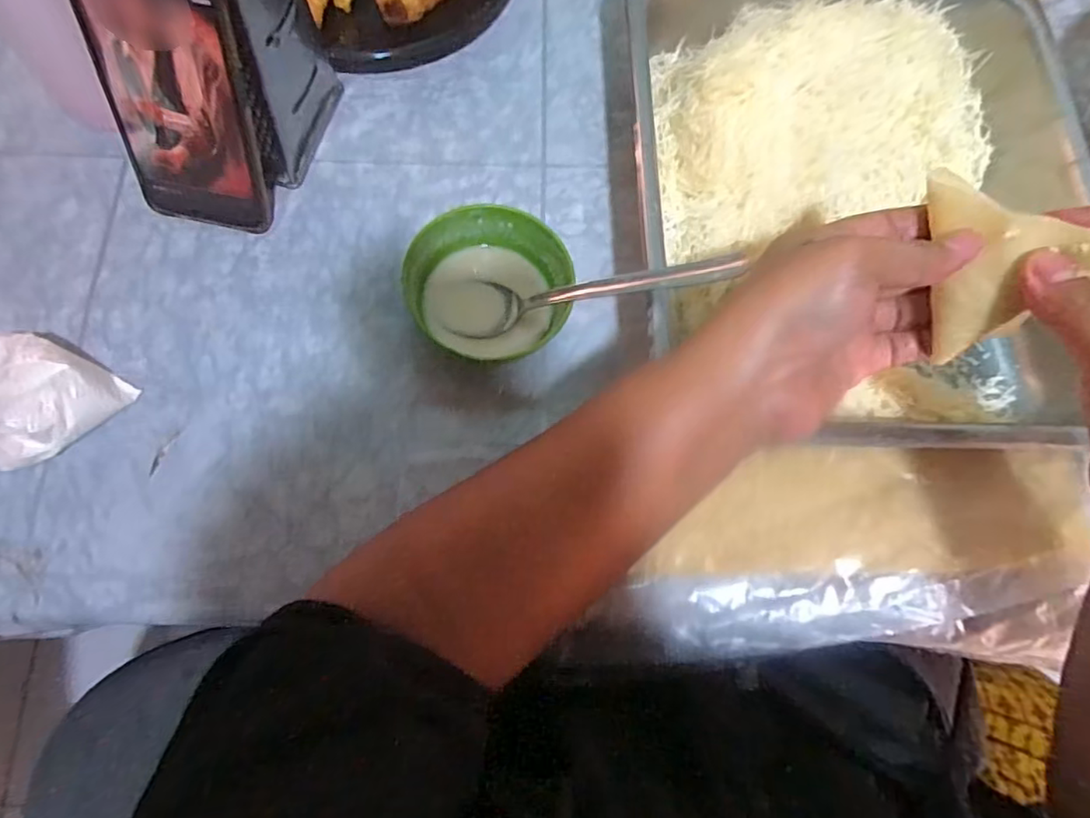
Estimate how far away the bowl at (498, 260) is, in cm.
35.8
